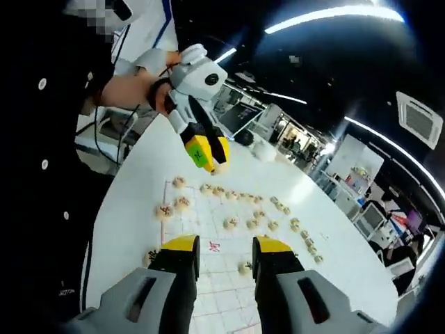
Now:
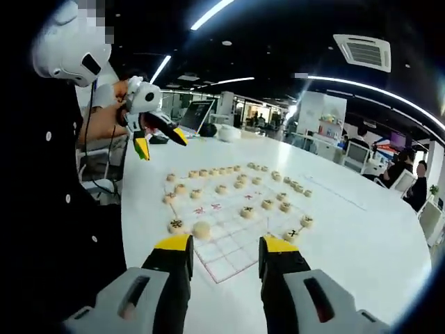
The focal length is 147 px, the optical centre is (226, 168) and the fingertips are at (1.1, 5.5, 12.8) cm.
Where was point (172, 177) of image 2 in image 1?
[180, 184]
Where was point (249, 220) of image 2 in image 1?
[243, 279]
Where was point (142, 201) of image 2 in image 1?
[132, 199]
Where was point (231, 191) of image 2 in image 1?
[240, 229]
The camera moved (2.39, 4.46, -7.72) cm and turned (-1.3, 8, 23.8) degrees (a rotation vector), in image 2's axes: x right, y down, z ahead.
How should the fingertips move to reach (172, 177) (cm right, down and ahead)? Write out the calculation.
Same point in image 1: (180, 184)
Lens distortion: small
Without the rotation = (180, 184) rotated by (1.3, -8, -23.8) degrees = (168, 204)
Shift in y = 204 − 177 = 27 px
Pixels from centre = 204 − 168 = 36 px
Depth = (focal length × move down − pixels from centre × move ahead) ÷ shift = (147 × 4.46 − 36 × (-7.72)) ÷ 27 = (655.62 − (-277.92)) ÷ 27 = 933.54 ÷ 27 = 34.6 cm
Right of the camera ≈ -13.2 cm
Down from the camera ≈ 2.4 cm
From the fingertips = (right, down, depth) − fingertips = (-13.2, 2.4, 34.6) − (1.1, 5.5, 12.8) = (-14.3, -3.1, 21.8) cm
Would the fingertips close on that exact spot? no
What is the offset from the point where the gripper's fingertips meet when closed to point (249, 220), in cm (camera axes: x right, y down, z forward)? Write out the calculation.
Same point in image 1: (243, 279)
Lens distortion: too large to triangulate
Depth ≈ 25.8 cm
Right of the camera ≈ 4.2 cm
Down from the camera ≈ 9.7 cm
From the fingertips = (right, down, depth) − fingertips = (4.2, 9.7, 25.8) − (1.1, 5.5, 12.8) = (3.1, 4.2, 13.0) cm
Would the fingertips close on that exact spot? no
